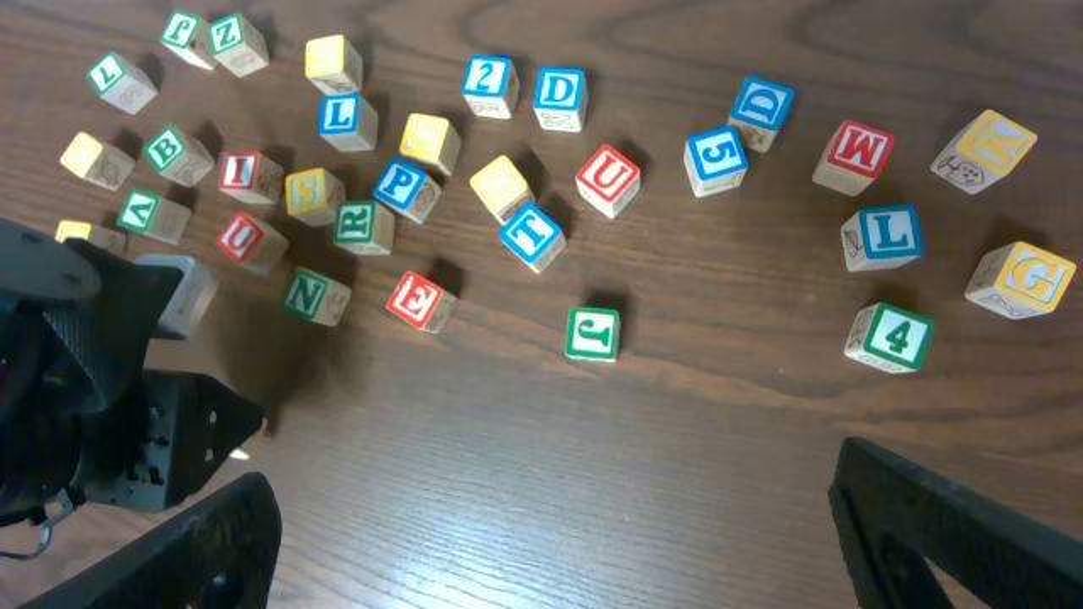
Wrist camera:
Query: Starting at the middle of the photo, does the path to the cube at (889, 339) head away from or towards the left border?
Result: away from
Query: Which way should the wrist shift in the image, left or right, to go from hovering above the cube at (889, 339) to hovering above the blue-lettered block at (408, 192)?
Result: left
